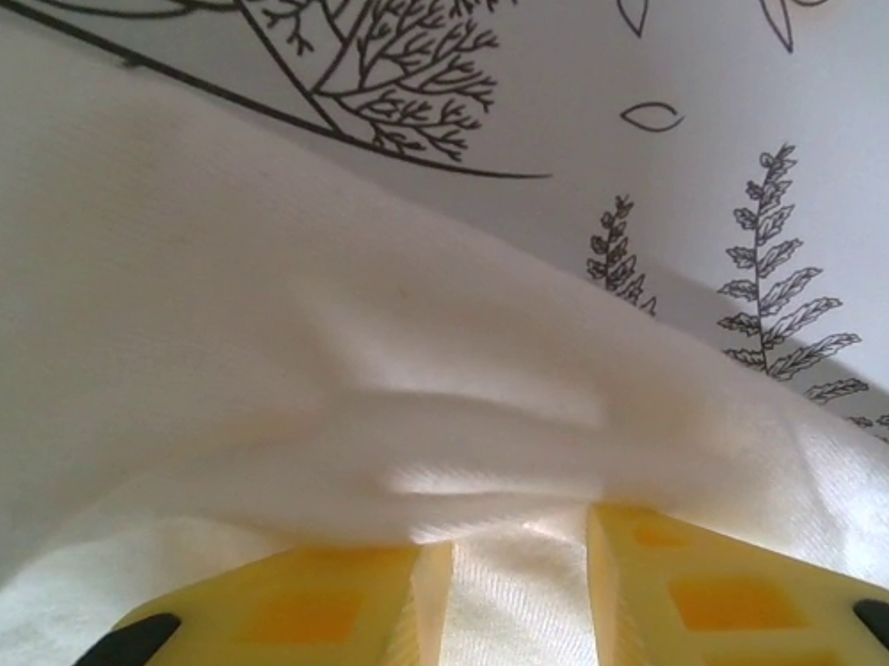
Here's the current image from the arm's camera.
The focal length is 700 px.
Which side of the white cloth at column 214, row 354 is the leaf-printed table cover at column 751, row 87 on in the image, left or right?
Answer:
Right
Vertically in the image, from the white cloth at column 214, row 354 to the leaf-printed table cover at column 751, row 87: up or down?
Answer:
Up
